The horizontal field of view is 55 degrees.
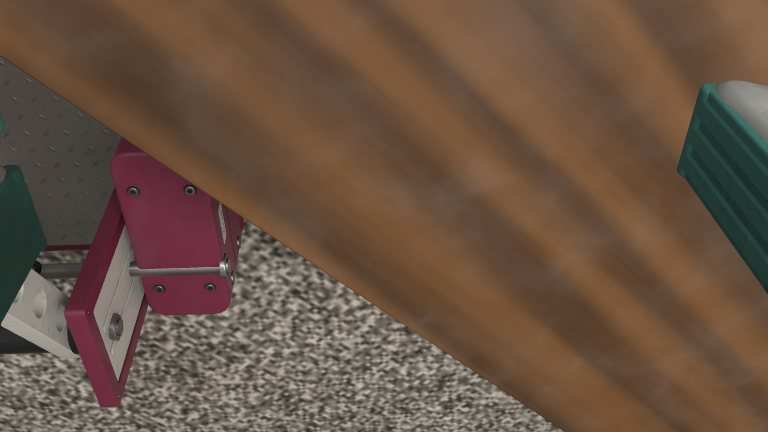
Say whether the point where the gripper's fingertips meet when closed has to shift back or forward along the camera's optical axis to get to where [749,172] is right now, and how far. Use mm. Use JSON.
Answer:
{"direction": "back", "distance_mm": 19}

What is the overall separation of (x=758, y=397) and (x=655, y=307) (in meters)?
0.135

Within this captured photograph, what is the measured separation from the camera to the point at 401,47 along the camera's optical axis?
1.103 ft

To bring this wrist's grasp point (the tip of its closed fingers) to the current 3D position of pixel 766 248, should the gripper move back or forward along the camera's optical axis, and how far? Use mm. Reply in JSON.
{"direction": "back", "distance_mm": 21}

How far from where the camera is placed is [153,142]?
0.363m

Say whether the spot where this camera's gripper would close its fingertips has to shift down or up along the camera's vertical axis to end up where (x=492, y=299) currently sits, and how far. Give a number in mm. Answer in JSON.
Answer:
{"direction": "down", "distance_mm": 65}

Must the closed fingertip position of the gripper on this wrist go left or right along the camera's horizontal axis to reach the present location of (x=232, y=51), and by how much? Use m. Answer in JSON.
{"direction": "left", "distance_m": 0.064}

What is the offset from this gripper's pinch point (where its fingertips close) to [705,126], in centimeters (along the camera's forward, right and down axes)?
(-0.4, 6.1, -0.1)

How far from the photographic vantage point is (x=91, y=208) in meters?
1.149

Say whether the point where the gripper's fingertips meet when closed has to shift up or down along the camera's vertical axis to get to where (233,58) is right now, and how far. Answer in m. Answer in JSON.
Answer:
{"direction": "up", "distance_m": 0.058}

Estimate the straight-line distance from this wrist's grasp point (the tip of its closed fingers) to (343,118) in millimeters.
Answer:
230

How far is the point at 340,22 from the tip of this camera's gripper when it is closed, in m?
0.209

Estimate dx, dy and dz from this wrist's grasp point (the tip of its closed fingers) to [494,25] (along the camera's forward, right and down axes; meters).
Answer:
(0.200, 0.055, -0.072)

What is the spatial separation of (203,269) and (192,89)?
71.2 cm

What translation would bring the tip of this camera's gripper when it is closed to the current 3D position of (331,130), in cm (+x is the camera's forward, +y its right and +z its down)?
(23.1, -2.1, -2.8)

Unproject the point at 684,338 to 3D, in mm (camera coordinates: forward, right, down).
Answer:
(473, 194, 79)

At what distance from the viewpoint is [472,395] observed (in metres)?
1.876

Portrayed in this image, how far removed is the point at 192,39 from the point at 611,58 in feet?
0.635

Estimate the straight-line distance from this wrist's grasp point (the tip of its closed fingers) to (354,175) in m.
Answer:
0.249

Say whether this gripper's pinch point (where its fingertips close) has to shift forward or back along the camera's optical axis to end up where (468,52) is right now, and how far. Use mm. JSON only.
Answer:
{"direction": "forward", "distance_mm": 207}
